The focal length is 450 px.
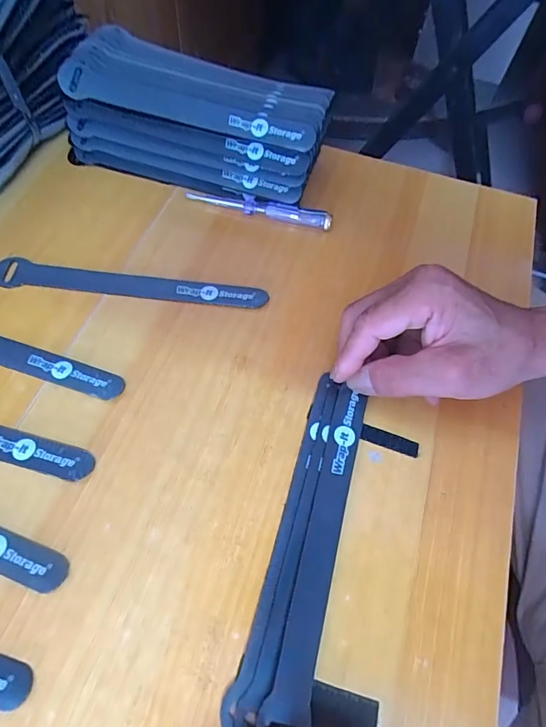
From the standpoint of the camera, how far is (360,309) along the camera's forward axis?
10.94 inches

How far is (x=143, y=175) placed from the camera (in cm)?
38.2

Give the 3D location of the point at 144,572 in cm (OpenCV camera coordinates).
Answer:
(-6.9, 11.2, 23.8)

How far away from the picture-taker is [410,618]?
0.23 metres

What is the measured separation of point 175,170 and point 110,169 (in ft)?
0.20

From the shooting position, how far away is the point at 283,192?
1.165 ft

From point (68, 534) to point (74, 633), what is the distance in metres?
0.05

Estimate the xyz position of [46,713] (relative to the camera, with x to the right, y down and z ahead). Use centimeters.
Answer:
(-10.6, 16.4, 20.9)

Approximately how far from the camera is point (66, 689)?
0.701ft

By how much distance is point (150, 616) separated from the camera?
0.23 metres

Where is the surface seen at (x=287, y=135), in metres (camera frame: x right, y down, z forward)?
(0.010, -0.166, 0.324)

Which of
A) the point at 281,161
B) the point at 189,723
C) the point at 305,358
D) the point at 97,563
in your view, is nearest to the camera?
the point at 189,723

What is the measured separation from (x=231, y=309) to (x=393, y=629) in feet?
0.72

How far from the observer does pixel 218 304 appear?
32.3cm

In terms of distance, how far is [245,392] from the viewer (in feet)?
0.96

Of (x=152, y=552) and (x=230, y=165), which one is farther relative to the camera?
(x=230, y=165)

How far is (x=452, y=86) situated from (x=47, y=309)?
2.386 ft

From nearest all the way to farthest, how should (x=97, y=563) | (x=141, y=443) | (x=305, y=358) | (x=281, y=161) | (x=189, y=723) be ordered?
(x=189, y=723), (x=97, y=563), (x=141, y=443), (x=305, y=358), (x=281, y=161)

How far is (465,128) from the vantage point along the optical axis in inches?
46.40

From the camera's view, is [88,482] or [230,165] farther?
[230,165]

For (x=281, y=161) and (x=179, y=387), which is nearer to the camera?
(x=179, y=387)

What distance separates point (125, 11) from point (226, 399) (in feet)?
2.16

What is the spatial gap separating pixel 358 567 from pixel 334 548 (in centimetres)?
1.6
